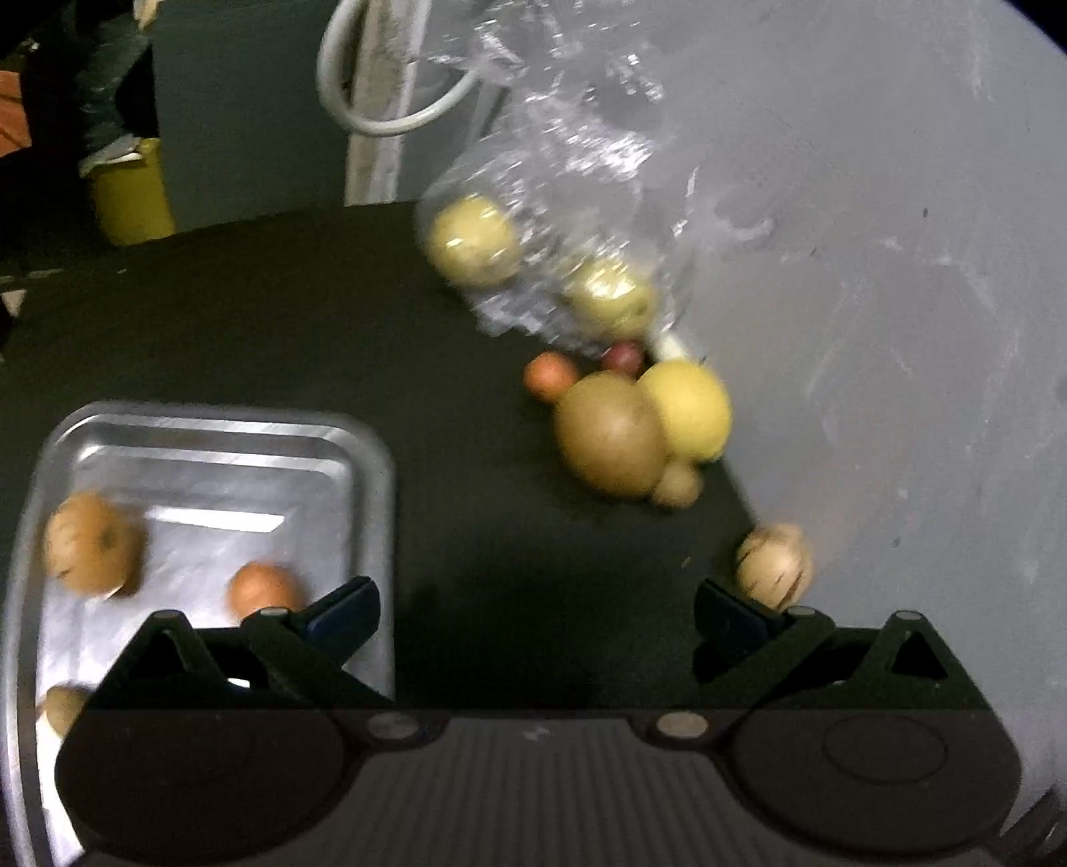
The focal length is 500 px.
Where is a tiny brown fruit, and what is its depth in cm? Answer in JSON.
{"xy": [677, 485], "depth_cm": 26.4}
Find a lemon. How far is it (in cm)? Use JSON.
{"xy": [687, 407], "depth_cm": 25.8}
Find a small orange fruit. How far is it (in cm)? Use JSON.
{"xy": [549, 374], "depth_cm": 26.9}
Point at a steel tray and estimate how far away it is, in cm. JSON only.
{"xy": [374, 467], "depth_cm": 22.1}
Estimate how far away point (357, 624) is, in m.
0.117
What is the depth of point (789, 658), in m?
0.075
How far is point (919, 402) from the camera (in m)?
0.184
